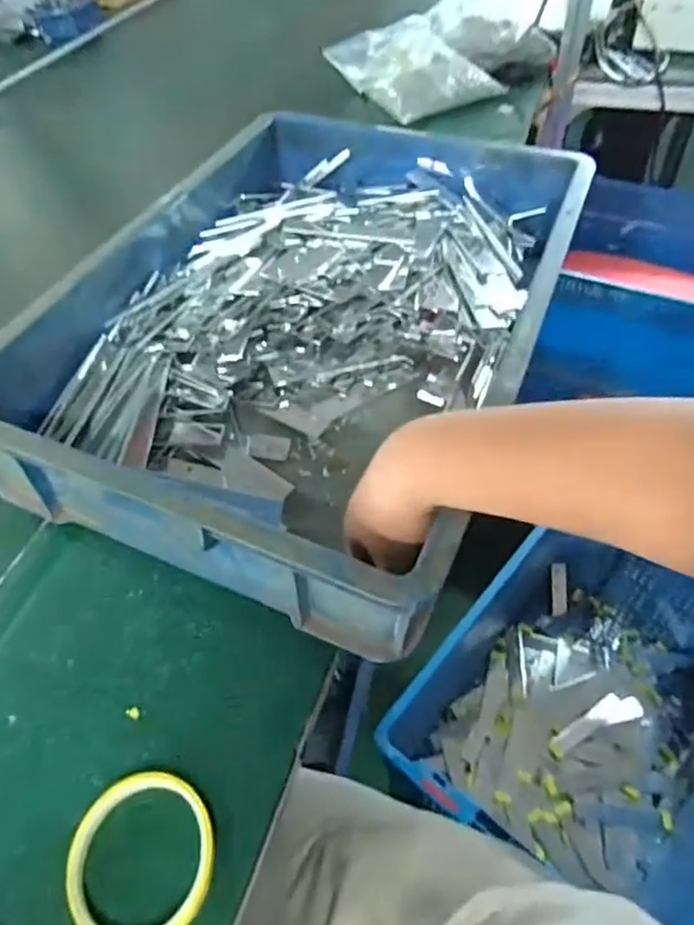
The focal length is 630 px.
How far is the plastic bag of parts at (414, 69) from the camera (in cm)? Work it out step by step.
Opposite edges: (323, 54), (506, 94)
Actual size ≈ 34.6 cm
Apparent size = √((506 - 323)² + (94 - 54)²) = 187 px
Depth = focal length × actual size / apparent size = 630 × 34.6 / 187 = 116.6 cm
